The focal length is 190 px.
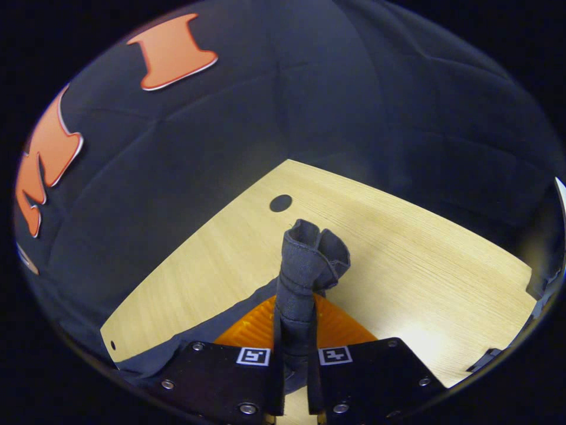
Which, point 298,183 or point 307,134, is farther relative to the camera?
point 307,134

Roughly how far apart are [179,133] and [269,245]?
1.114ft

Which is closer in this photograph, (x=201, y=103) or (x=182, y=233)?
(x=201, y=103)

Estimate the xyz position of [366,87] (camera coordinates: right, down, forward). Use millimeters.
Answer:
(254, -447, 424)

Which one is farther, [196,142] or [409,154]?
[409,154]

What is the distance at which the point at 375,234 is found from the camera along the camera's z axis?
0.285 metres

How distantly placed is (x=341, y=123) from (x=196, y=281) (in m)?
0.690

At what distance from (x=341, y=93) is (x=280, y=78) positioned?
0.210 metres

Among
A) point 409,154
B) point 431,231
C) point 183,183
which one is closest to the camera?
point 431,231

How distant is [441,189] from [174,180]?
0.863 m

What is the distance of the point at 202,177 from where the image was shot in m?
0.433

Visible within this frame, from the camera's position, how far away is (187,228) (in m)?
0.478

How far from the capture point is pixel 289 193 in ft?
1.419

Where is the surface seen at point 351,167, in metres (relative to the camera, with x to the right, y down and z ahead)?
(0.279, -0.211, 0.718)

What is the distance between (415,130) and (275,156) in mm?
473

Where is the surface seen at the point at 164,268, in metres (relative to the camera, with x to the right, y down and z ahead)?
(-0.314, 0.162, 0.405)

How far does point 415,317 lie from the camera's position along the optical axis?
0.550ft

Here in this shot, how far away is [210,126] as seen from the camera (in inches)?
14.83

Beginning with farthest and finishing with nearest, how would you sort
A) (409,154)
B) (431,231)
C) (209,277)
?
(409,154), (209,277), (431,231)

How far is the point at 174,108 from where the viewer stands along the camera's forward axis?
30.0cm

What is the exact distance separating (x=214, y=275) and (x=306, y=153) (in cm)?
56.0

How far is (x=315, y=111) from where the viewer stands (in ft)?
1.763

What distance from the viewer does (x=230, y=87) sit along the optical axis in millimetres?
347
